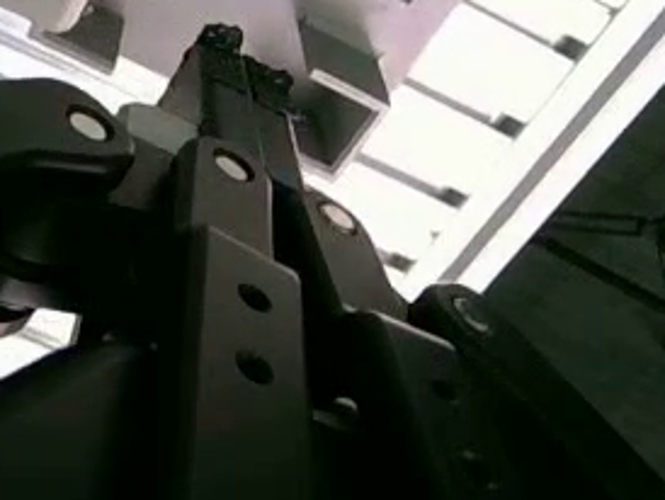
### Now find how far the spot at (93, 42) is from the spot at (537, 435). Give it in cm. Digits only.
25.8

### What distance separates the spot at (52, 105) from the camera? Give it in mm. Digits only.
111

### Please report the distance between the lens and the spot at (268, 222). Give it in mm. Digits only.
114

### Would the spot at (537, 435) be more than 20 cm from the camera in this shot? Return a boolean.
False

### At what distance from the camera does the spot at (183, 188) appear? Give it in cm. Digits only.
11.2

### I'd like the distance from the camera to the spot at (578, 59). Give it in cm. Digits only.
40.1

